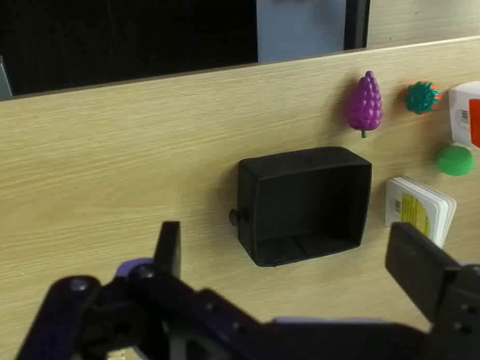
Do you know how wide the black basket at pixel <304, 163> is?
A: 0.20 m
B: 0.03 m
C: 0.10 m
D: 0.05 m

A: 0.20 m

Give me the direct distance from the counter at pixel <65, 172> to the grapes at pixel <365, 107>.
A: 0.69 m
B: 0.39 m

B: 0.39 m

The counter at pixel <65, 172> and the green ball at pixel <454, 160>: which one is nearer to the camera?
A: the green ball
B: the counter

B: the counter

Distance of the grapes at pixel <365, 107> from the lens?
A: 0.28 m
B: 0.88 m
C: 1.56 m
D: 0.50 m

D: 0.50 m

